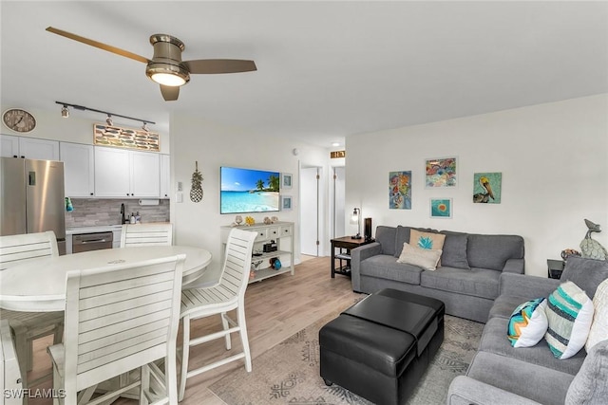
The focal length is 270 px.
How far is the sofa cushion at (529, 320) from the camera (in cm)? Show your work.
Edges: (528, 300), (528, 347)
Physical size ≈ 27.3 cm
Size in pixels = 347 - 300 = 47 px
Distance = focal length · physical size / size in pixels = 270 · 27.3 / 47 = 156.8 cm
